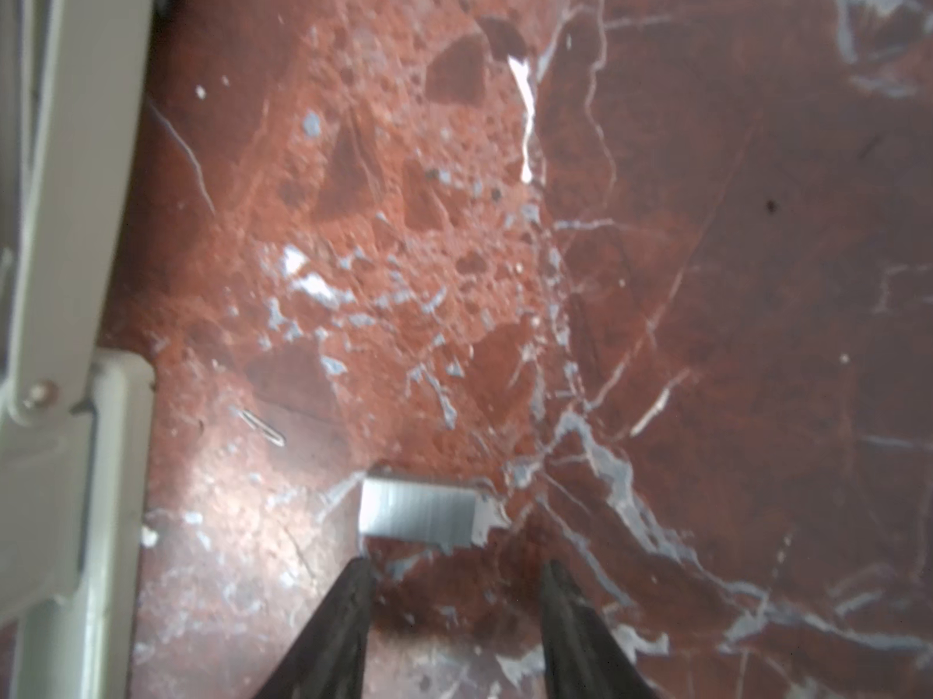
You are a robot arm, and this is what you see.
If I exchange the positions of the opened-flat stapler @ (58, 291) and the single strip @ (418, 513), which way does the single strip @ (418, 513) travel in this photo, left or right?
Left.
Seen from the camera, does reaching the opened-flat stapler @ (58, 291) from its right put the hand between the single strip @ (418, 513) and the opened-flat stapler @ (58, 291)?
Yes.
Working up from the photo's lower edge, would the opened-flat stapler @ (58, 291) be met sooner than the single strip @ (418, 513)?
No.
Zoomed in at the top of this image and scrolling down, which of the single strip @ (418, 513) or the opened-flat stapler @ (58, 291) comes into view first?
The opened-flat stapler.
